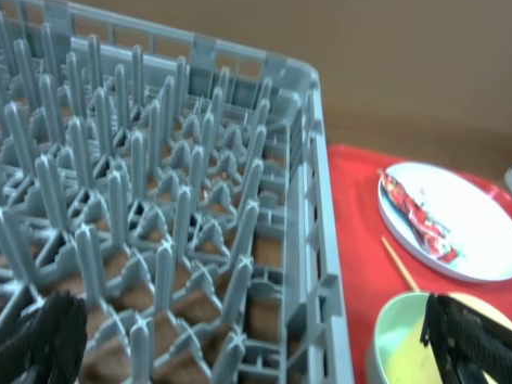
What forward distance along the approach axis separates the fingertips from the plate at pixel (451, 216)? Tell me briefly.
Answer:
The plate at pixel (451, 216): 32.4 cm.
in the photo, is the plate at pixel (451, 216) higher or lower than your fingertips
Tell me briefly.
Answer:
In the photo, the plate at pixel (451, 216) appears higher than the fingertips.
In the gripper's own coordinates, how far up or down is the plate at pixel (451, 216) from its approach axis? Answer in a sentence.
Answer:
You'd move 15.9 cm down.
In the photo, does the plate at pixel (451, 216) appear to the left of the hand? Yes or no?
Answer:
No
